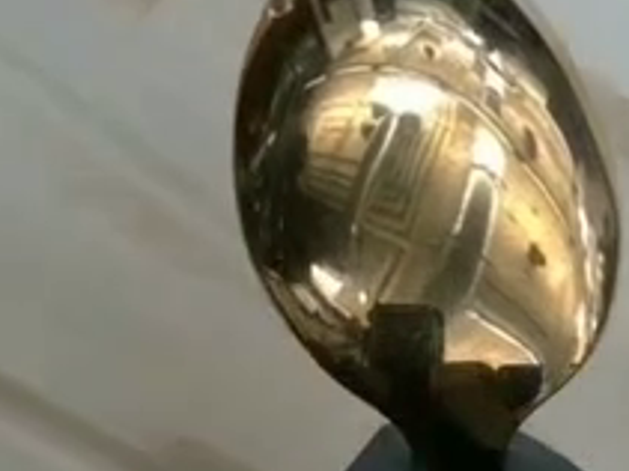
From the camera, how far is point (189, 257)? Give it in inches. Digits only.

7.5

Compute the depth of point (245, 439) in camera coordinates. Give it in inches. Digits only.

7.2

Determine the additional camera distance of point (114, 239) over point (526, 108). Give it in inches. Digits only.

3.5

